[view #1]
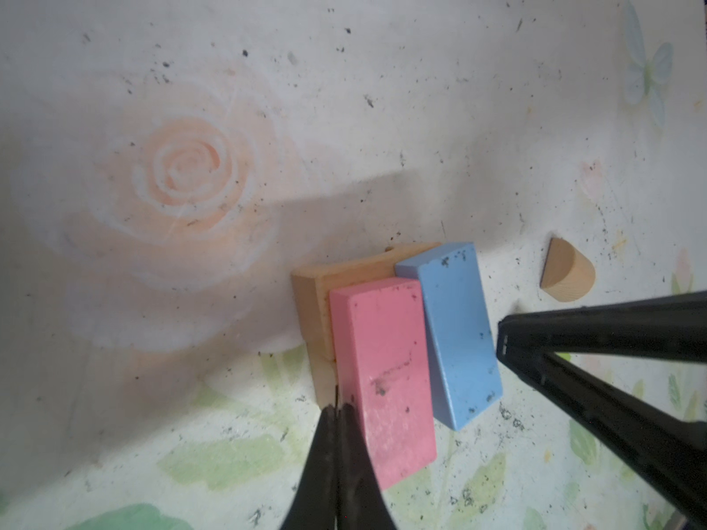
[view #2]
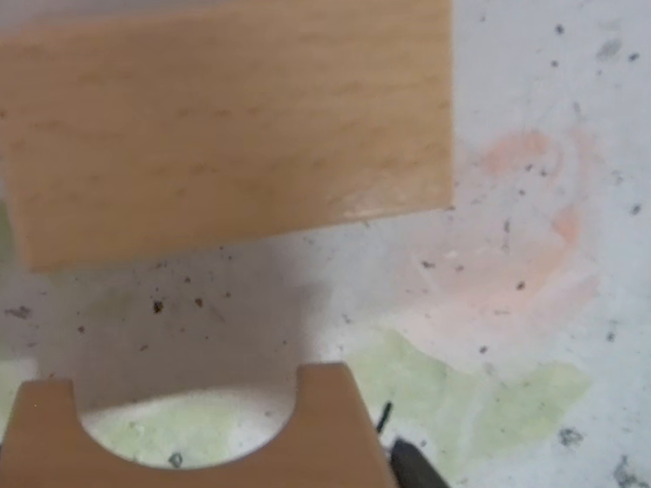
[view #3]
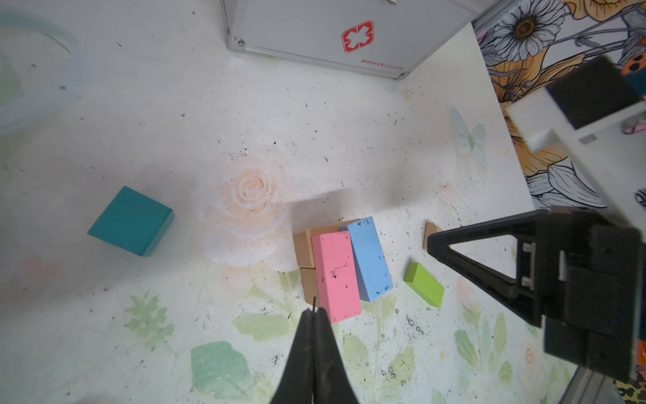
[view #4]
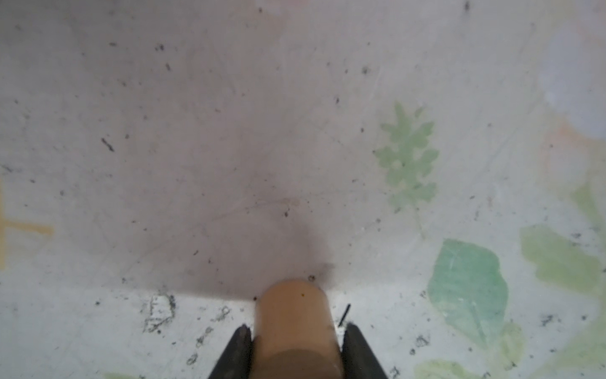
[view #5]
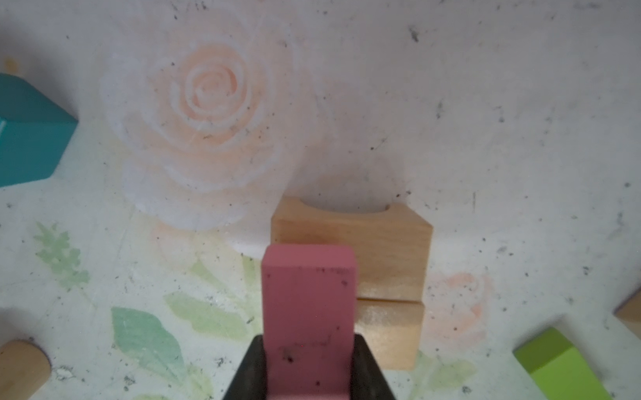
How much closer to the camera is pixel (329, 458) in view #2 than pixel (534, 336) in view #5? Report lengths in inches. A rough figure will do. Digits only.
2
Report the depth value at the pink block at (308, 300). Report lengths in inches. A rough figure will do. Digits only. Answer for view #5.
3
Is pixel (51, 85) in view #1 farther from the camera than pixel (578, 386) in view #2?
Nope.
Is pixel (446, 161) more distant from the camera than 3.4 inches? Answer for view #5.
Yep.
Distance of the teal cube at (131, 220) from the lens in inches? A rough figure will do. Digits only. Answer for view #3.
5
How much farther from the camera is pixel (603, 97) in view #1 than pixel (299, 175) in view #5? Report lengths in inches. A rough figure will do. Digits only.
5
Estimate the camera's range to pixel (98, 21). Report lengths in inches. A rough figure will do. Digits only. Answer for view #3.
7
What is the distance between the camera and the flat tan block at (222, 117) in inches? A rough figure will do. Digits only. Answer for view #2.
3
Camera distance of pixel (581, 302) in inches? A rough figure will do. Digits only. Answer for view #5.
5
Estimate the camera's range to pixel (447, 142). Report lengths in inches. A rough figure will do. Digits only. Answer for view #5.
5
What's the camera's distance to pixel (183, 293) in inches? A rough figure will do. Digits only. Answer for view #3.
6
